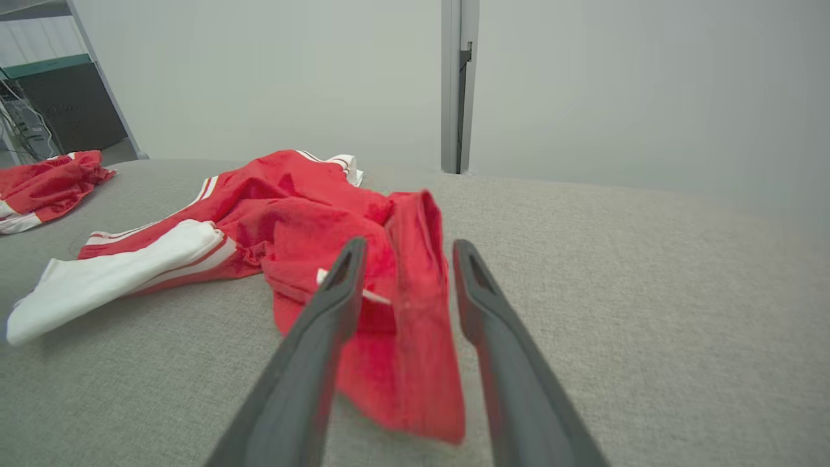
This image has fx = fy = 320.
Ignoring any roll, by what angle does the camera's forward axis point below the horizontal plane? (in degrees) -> 34
